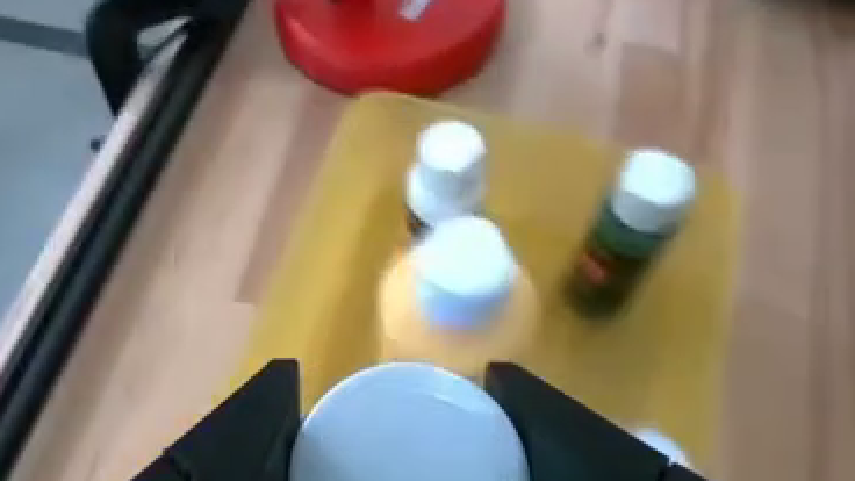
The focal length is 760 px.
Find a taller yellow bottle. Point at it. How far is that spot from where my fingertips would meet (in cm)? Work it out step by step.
Where the fingertips would meet: pixel (397, 411), depth ≈ 11.0 cm
Taller yellow bottle: pixel (458, 305), depth ≈ 21.3 cm
Forward = object depth − fingertip depth = 21.3 − 11.0 = 10.3 cm
Right of the fingertips ≈ 2.7 cm
Down from the fingertips ≈ -1.2 cm
Straight-line distance = √(forward² + right² + down²) = √(10.3² + 2.7² + (-1.2)²) = 10.7 cm
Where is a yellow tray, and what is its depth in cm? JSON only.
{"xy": [635, 365], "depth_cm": 36.8}
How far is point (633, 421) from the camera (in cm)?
35.5
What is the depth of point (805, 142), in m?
0.43
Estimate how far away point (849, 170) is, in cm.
41.6
